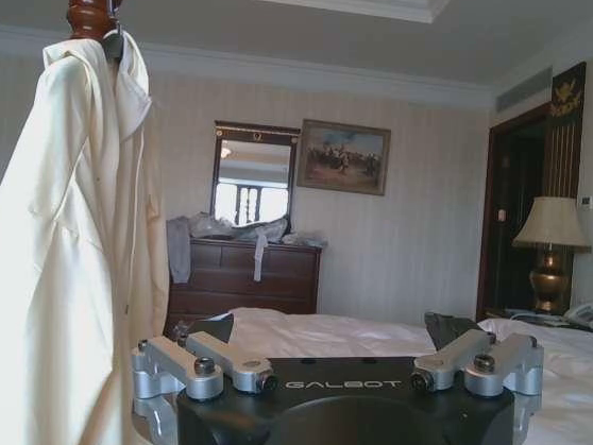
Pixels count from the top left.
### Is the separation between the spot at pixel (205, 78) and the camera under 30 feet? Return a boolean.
true

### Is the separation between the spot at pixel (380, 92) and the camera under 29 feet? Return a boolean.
true

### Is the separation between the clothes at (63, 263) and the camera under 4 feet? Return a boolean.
true

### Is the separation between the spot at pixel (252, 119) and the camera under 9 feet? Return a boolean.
false

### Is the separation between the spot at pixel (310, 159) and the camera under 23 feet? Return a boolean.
true

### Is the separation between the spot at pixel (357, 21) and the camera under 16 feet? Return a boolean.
true

